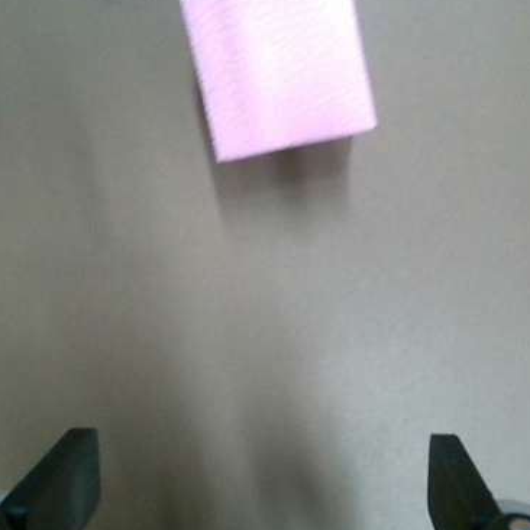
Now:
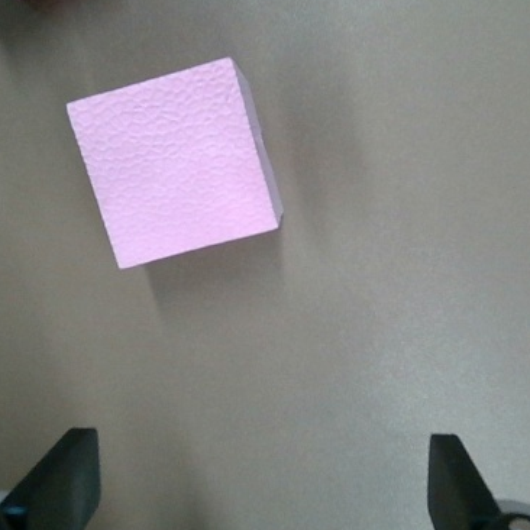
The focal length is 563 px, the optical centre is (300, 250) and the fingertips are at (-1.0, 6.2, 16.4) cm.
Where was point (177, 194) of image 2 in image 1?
[282, 87]
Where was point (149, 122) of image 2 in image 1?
[261, 15]
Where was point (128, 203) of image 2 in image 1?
[233, 94]
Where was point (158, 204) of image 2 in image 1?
[263, 97]
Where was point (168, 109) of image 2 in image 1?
[280, 4]
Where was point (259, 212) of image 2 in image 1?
[359, 111]
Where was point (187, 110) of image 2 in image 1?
[298, 7]
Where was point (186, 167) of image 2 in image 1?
[292, 62]
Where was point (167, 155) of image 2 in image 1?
[275, 49]
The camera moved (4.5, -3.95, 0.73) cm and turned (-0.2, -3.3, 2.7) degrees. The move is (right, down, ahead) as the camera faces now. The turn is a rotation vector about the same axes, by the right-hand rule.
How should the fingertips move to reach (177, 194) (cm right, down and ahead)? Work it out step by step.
In image 1: (282, 87)
Lens distortion: small
With the camera's turn undone = (282, 87) rotated by (0.2, 3.3, -2.7) degrees = (307, 85)
Disparity in x = 307 - 177 = 130 px
Pixels from centre = 307 - 300 = 7 px
Depth = (focal length * move right - pixels from centre * move ahead) / disparity = (563 * 4.5 - 7 * 0.73) / 130 = (2533.5 - 5.11) / 130 = 2528.39 / 130 = 19.4 cm
Right of the camera = (x - centre x) * depth / focal length = (177 - 300) * 19.4 / 563 = -4.2 cm
Down from the camera = (y - centre y) * depth / focal length = (194 - 250) * 19.4 / 563 = -1.9 cm
From the fingertips = (right, down, depth) - fingertips = (-4.2, -1.9, 19.4) - (-1.0, 6.2, 16.4) = (-3.2, -8.1, 3.0) cm
Between the fingers? no
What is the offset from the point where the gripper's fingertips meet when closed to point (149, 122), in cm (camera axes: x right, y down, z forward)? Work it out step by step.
In image 1: (261, 15)
Lens distortion: small
With the camera's turn undone = (261, 15) rotated by (0.2, 3.3, -2.7) degrees = (282, 15)
Disparity in x = 282 - 149 = 133 px
Pixels from centre = 282 - 300 = -18 px
Depth = (focal length * move right - pixels from centre * move ahead) / disparity = (563 * 4.5 - (-18) * 0.73) / 133 = (2533.5 - (-13.14)) / 133 = 2546.64 / 133 = 19.1 cm
Right of the camera = (x - centre x) * depth / focal length = (149 - 300) * 19.1 / 563 = -5.1 cm
Down from the camera = (y - centre y) * depth / focal length = (122 - 250) * 19.1 / 563 = -4.3 cm
From the fingertips = (right, down, depth) - fingertips = (-5.1, -4.3, 19.1) - (-1.0, 6.2, 16.4) = (-4.1, -10.5, 2.7) cm
Between the fingers? no
